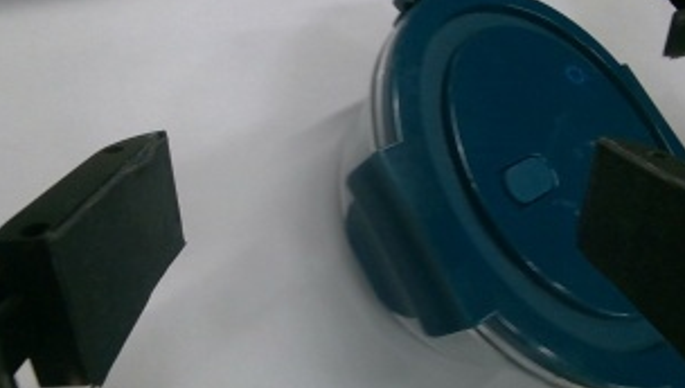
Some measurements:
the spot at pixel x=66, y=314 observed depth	7 cm.
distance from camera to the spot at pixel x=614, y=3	41 cm.
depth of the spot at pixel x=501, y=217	14 cm.
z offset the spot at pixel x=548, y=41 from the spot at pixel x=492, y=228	5 cm.
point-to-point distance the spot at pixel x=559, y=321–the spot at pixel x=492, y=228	3 cm.
